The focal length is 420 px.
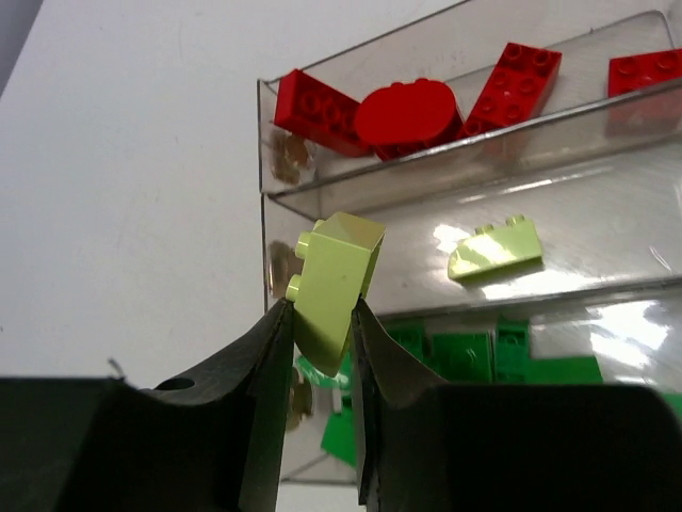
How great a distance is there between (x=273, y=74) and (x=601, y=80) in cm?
24.2

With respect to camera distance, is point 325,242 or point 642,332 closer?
point 325,242

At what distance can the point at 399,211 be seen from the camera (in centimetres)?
27.5

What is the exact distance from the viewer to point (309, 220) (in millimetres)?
290

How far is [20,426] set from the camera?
0.104ft

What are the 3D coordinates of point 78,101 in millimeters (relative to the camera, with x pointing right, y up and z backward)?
(-310, 189, -486)

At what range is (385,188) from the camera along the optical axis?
0.830ft

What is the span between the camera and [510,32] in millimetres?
258

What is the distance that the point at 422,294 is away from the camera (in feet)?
0.853

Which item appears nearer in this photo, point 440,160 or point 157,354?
point 440,160

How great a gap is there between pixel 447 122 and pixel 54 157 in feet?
1.565

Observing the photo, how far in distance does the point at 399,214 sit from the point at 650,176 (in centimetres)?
13.8

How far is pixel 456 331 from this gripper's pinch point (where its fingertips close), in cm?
12.3

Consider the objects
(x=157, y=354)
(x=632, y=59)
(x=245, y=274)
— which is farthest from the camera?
(x=157, y=354)

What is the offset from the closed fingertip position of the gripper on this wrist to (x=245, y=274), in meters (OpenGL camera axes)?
(-0.068, 0.007, -0.177)

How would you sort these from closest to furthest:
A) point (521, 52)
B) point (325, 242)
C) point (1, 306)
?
point (325, 242) → point (521, 52) → point (1, 306)

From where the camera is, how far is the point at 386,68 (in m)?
0.260

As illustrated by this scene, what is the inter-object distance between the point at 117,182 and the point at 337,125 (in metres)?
0.272

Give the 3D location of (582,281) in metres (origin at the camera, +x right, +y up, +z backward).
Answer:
(0.129, -0.010, -0.221)

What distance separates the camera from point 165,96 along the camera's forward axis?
412 millimetres

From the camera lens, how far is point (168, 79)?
41.4cm

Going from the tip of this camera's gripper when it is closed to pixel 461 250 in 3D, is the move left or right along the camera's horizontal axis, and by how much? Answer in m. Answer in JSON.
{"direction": "right", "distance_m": 0.070}

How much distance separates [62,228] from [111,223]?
0.085 meters

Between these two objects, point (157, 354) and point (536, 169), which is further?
point (157, 354)

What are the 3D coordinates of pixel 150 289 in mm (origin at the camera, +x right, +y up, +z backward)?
(-171, -24, -373)

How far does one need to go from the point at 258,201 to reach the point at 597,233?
9.23 inches

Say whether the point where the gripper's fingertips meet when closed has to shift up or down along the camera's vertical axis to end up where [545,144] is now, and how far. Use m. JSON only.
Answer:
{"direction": "up", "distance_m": 0.075}
